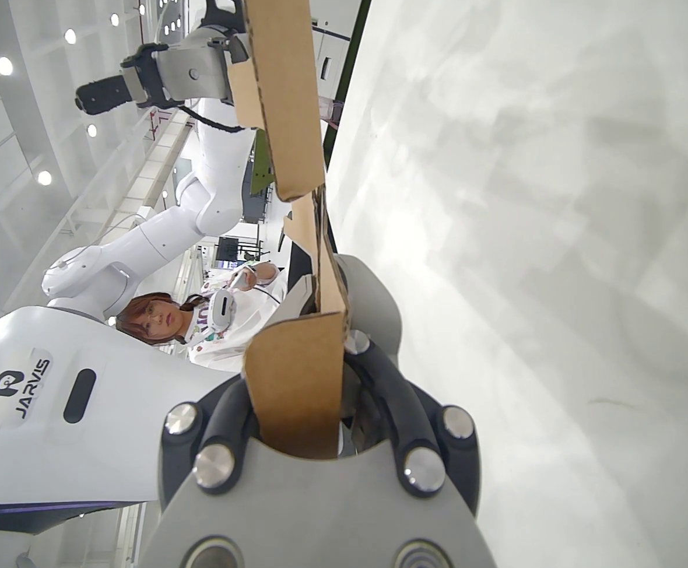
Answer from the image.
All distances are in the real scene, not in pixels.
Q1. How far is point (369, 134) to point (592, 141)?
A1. about 35.6 centimeters

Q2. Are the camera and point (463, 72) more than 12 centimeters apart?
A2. yep

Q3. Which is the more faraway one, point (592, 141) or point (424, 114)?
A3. point (424, 114)

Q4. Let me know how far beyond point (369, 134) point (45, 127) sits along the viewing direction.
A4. about 315.0 centimeters

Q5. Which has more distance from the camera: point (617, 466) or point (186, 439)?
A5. point (617, 466)

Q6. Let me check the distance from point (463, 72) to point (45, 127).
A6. about 619.1 centimeters

